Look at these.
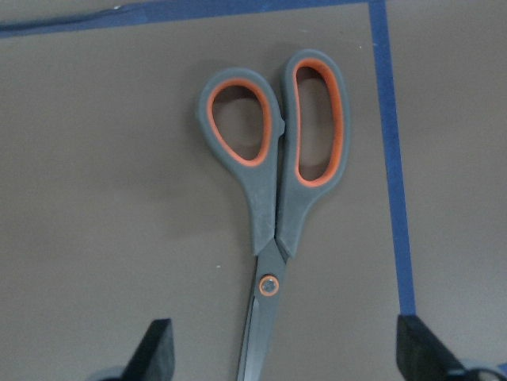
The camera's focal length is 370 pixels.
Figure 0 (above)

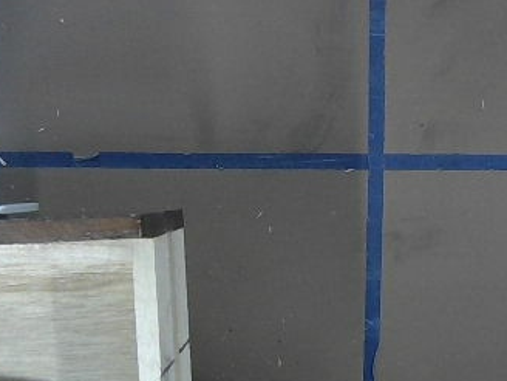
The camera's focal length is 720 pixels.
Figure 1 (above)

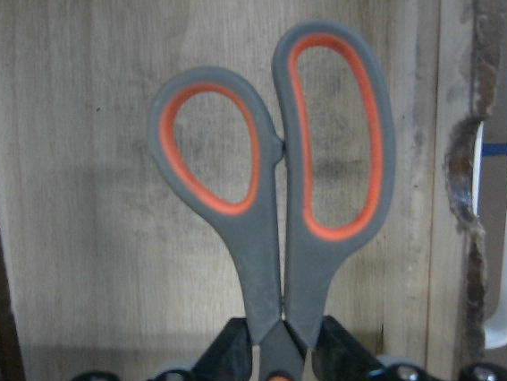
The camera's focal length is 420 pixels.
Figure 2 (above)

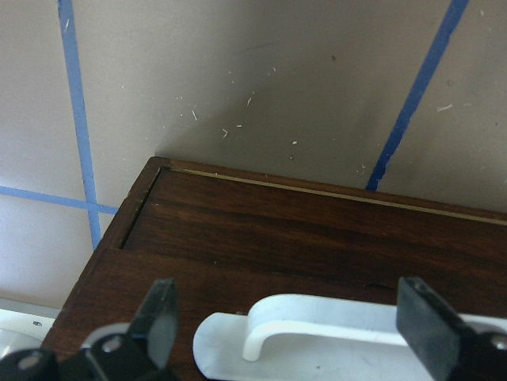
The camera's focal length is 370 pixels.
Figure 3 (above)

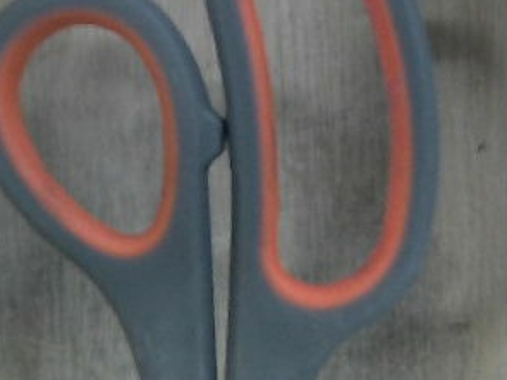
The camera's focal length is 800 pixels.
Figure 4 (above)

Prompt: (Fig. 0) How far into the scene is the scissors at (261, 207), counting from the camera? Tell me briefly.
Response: Looks like 18.4 cm.

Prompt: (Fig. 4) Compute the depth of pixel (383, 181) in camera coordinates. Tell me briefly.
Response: Approximately 18.5 cm.

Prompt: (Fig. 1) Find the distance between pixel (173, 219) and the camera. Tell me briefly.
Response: 34.6 cm from the camera.

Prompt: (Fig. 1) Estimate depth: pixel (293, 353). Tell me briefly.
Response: 45.9 cm or so.

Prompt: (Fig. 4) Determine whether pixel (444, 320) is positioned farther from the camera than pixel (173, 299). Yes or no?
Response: yes

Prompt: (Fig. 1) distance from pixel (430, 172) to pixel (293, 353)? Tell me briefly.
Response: Roughly 14.6 cm in a straight line.

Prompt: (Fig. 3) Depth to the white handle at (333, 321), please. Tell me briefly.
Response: Roughly 16.3 cm.

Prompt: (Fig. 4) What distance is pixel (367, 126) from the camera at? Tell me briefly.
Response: 18.4 cm, roughly.

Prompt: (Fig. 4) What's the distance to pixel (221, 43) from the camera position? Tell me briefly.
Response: Approximately 15.3 cm.

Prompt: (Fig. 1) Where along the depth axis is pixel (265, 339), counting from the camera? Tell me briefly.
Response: 46.1 cm from the camera.

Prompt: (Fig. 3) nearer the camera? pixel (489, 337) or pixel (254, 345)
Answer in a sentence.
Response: It looks like pixel (489, 337) is nearer.

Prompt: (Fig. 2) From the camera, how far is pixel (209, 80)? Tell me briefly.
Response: About 13.6 cm.

